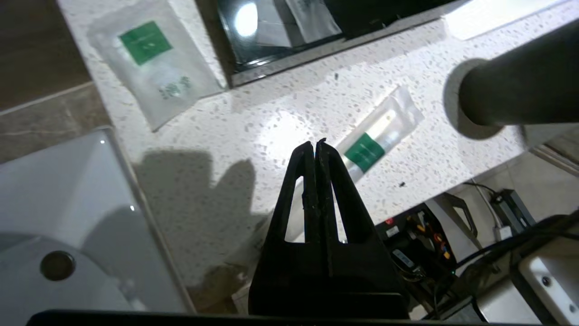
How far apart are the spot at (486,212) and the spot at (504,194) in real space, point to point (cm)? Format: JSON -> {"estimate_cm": 11.2}
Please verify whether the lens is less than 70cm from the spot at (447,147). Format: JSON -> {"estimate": true}
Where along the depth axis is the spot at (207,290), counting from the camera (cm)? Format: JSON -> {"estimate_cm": 25.1}
